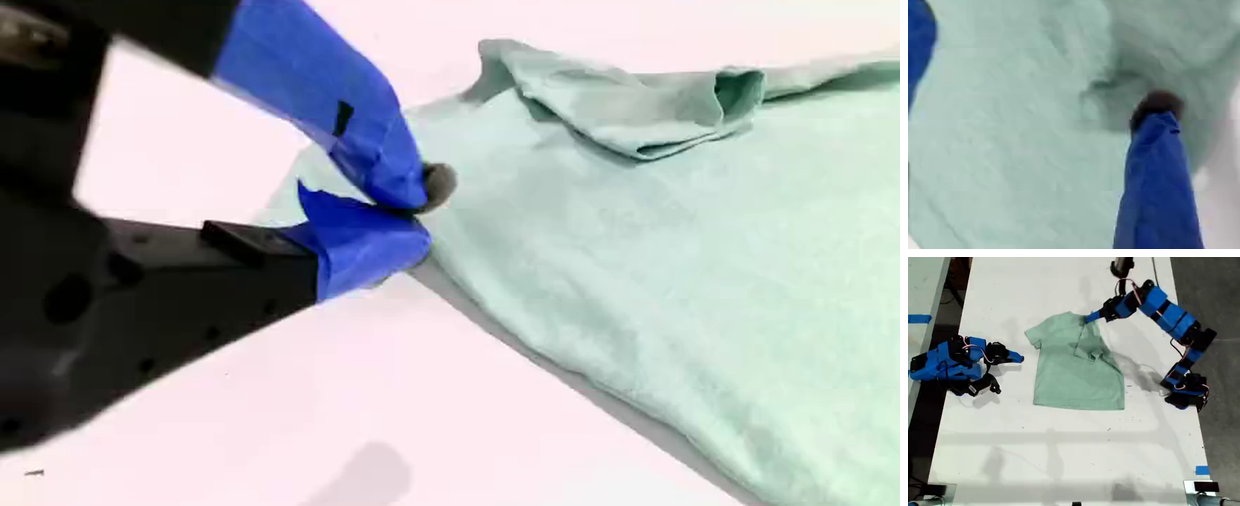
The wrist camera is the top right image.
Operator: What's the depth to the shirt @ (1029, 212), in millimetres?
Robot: 423 millimetres
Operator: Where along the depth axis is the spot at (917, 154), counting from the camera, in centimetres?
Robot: 46.3 centimetres
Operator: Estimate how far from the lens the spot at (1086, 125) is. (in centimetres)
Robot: 39.3 centimetres
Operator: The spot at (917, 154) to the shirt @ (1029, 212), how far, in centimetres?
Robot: 10.9 centimetres
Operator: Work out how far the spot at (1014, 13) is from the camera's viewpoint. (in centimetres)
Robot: 40.6 centimetres
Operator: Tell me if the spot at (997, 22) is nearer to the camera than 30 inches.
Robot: yes
